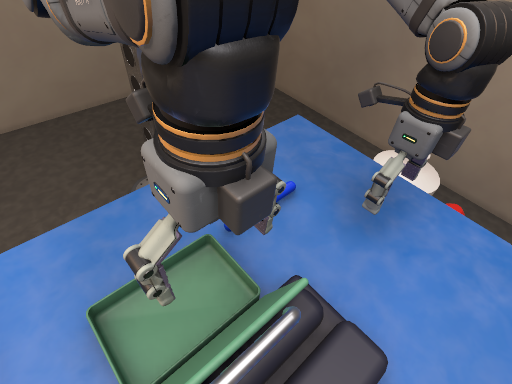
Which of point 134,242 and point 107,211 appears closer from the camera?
point 134,242

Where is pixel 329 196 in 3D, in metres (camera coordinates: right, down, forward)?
(0.136, 0.008, 0.538)

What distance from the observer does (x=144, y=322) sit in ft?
1.184

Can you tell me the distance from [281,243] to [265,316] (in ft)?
0.716

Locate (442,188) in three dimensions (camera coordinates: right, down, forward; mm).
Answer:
(1057, -20, 1650)

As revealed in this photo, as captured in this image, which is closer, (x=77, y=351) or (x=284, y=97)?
(x=77, y=351)

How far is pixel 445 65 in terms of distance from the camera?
0.303 m

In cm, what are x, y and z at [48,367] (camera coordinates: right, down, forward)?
(-23.1, 19.5, 32.4)

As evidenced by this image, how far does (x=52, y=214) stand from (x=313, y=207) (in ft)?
4.333

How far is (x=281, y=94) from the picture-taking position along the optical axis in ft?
7.417

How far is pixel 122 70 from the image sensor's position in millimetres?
1946

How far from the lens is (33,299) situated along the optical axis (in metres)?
0.373

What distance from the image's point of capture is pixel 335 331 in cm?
32.8

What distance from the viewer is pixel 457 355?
364mm

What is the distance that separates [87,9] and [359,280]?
1.411 ft

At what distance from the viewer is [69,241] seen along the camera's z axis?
43.4cm

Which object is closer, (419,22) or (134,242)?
(419,22)

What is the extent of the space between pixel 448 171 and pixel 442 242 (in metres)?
1.375

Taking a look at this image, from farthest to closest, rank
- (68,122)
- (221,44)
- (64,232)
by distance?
(68,122) → (64,232) → (221,44)

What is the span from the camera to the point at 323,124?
6.605 feet

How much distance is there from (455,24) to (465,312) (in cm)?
36.4

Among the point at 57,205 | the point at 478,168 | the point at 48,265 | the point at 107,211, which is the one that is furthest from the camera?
the point at 478,168

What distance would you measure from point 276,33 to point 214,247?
0.351 meters
